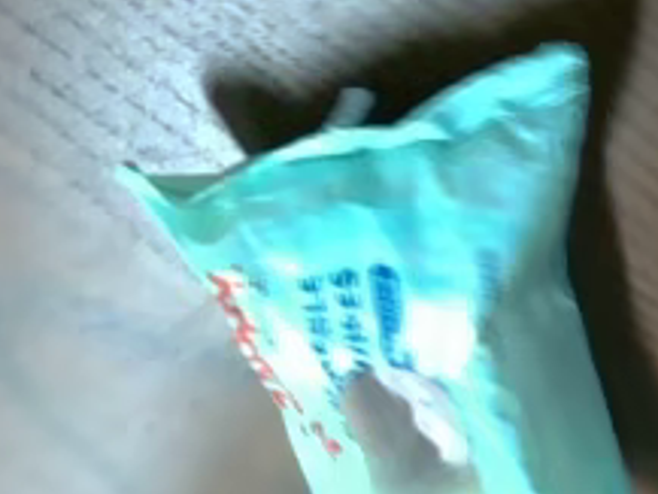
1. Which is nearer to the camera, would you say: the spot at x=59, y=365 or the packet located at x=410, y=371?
The packet located at x=410, y=371 is nearer the lens.
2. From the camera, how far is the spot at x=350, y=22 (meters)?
0.175 meters from the camera.
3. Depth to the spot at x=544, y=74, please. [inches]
Approximately 6.0 inches.
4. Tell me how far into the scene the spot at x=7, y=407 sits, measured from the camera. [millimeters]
252 millimeters from the camera.
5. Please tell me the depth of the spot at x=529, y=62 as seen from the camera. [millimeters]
I'd estimate 154 millimeters.
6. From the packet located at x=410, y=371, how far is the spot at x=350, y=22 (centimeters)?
I'd say 6.1 centimeters.
